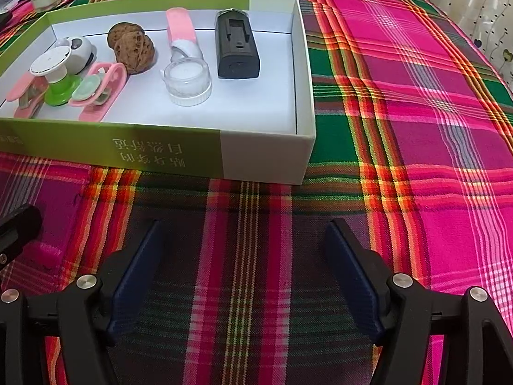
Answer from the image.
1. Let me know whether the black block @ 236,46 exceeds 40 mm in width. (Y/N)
N.
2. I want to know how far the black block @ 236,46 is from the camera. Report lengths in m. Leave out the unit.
0.172
